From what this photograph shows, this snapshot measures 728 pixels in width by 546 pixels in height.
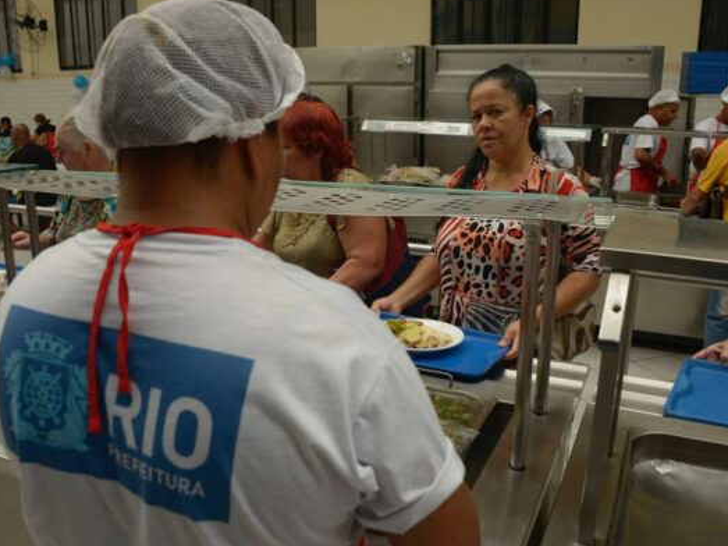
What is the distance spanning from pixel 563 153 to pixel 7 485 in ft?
10.8

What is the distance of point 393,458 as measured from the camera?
0.58 meters

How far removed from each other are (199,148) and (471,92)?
4.54 feet

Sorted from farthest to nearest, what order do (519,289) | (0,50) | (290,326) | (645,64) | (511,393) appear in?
(0,50), (645,64), (519,289), (511,393), (290,326)

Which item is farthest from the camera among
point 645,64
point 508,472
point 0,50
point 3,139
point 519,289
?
point 0,50

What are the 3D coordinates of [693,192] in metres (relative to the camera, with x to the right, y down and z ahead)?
(1.63, -0.39, 3.38)

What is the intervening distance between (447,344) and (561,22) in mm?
5203

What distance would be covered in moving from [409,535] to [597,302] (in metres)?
3.24

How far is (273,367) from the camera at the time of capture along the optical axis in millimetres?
561

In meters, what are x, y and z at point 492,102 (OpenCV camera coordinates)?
(0.33, -0.45, 1.80)

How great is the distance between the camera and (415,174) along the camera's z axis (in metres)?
4.22

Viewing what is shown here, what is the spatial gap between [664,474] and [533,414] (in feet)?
0.80

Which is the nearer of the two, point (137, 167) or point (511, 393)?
point (137, 167)

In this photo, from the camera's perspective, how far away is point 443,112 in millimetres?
4824

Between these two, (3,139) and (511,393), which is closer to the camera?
(511,393)

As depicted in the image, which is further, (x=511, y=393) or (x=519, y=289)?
(x=519, y=289)

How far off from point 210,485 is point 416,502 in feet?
0.58

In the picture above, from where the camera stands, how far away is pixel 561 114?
15.0 ft

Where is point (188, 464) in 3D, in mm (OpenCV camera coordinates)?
(-148, 162, 589)

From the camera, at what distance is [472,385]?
4.67ft

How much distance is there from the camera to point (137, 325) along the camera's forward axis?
1.95 ft

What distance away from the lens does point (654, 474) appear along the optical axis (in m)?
1.20

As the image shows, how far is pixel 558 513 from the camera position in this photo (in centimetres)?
104
